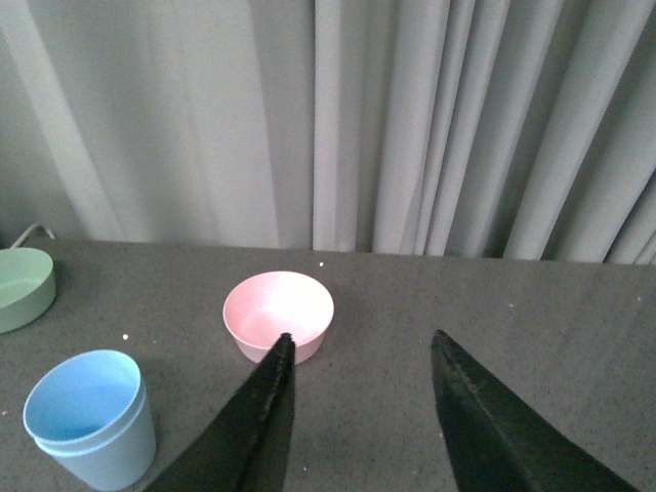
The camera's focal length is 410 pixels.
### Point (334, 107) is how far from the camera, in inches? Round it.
18

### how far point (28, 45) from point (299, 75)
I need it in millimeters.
301

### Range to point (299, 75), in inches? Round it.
18

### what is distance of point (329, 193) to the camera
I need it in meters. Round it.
0.54

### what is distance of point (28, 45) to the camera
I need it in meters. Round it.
0.45

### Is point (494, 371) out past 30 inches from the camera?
No

